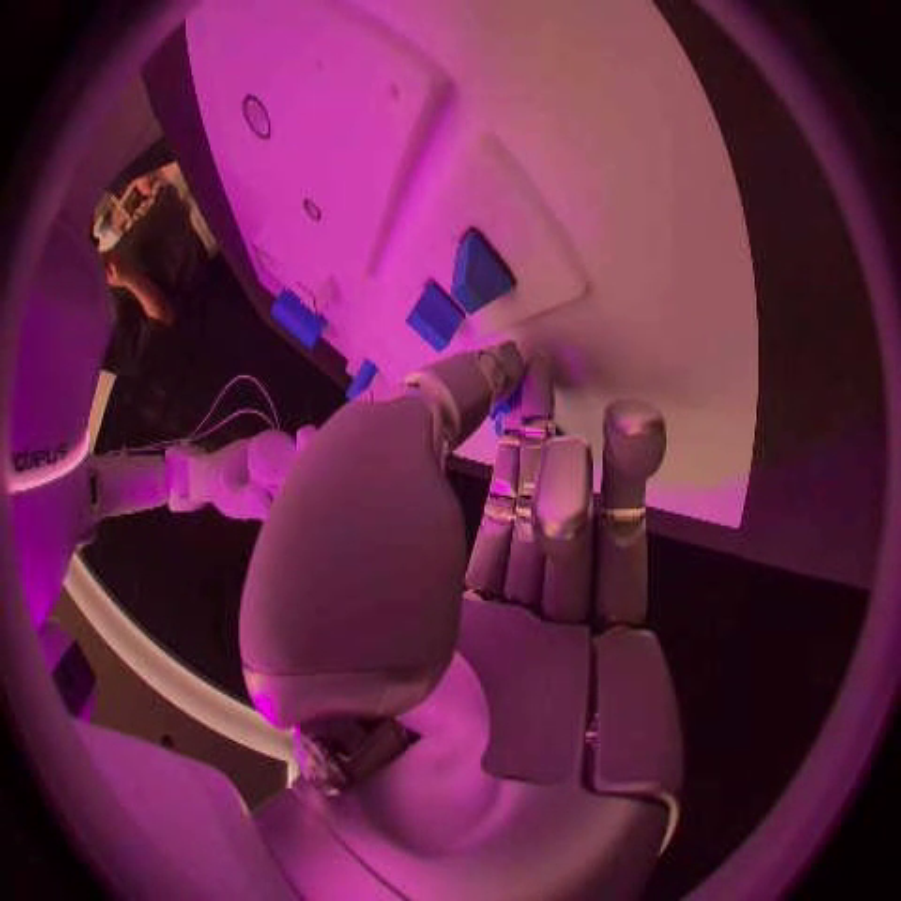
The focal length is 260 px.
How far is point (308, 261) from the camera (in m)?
0.151
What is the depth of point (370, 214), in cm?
9.4
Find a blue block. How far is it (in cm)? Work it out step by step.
Pixel: (483, 276)
Endpoints: (458, 247), (493, 300)
Span in pixels = sqrt((493 - 458)^2 + (300 - 247)^2) = 64 px
Actual span ≈ 2.0 cm
Distance = focal length * actual span / span in pixels = 260 * 2.0 / 64 = 8.1 cm
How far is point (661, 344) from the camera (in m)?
0.074
